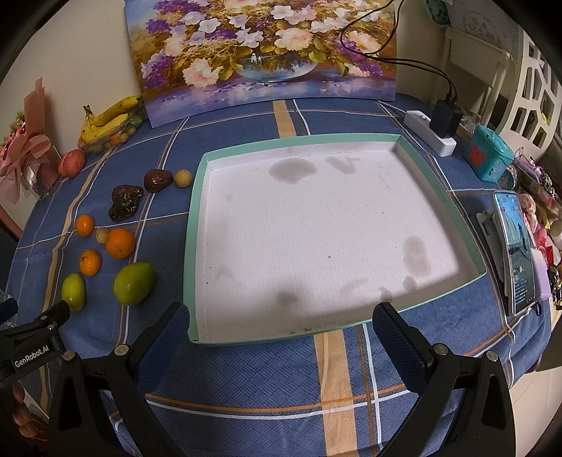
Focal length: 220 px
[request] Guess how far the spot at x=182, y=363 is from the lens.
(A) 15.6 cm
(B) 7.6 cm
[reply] A
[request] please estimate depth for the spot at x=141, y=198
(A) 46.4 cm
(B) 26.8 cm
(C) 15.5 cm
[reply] B
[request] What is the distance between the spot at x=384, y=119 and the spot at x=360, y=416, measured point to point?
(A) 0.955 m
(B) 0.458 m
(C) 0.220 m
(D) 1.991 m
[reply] B
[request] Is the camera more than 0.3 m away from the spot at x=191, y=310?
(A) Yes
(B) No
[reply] B
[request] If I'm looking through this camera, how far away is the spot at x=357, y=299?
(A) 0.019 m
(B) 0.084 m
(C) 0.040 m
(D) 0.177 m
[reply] D
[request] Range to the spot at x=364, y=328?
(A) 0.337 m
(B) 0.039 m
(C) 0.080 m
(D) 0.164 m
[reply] D
